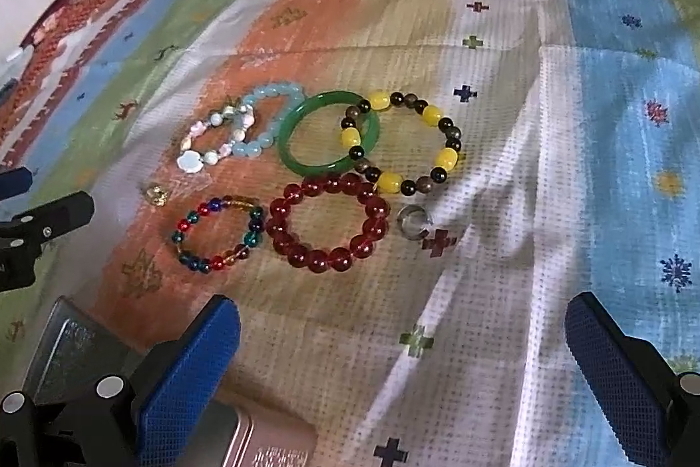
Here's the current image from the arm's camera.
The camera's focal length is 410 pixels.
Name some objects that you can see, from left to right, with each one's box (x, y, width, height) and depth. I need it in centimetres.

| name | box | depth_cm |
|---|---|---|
| multicolored bead bracelet | [170, 195, 95, 79] | 24.3 |
| white bead bracelet | [176, 101, 79, 73] | 29.8 |
| light blue bead bracelet | [230, 82, 75, 77] | 30.6 |
| red bead bracelet | [265, 172, 125, 102] | 22.4 |
| green jade bangle | [276, 91, 104, 86] | 27.0 |
| yellow and black bracelet | [341, 91, 121, 106] | 24.1 |
| silver ring | [396, 205, 37, 36] | 22.9 |

